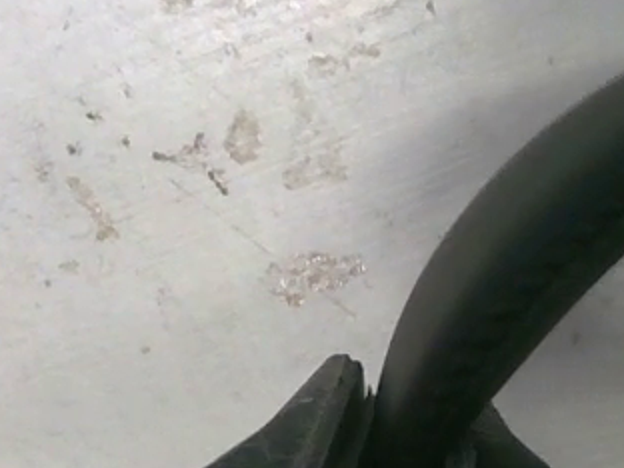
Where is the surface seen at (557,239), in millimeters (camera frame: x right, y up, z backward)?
(27, -1, -92)

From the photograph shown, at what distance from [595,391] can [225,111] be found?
98 millimetres

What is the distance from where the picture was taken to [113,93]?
18.7 cm

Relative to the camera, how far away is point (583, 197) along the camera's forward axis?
0.297 feet

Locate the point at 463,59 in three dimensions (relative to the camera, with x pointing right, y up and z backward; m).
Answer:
(0.030, 0.034, -0.167)

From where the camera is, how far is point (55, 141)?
19.4 centimetres

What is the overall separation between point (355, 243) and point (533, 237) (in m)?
0.093

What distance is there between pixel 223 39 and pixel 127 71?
0.072ft

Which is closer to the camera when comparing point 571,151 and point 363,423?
point 571,151

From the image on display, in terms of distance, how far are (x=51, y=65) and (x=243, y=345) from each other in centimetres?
7.1

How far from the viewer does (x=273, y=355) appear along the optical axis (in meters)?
0.198

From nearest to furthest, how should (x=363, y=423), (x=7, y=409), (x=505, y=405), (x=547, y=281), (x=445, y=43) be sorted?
(x=547, y=281), (x=363, y=423), (x=445, y=43), (x=505, y=405), (x=7, y=409)

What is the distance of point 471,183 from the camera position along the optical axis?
17.4cm

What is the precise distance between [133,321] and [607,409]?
10.8 centimetres

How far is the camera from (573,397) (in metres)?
0.183

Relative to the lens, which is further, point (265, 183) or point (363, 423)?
point (265, 183)

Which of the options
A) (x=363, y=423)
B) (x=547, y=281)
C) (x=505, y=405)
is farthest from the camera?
(x=505, y=405)

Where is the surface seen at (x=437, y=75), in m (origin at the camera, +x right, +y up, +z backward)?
(0.025, 0.031, -0.169)

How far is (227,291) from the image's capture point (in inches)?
7.68

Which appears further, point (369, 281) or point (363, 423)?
point (369, 281)

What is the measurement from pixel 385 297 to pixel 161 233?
5.1 cm

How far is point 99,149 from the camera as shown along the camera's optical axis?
0.192 m

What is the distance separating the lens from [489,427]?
0.344 ft
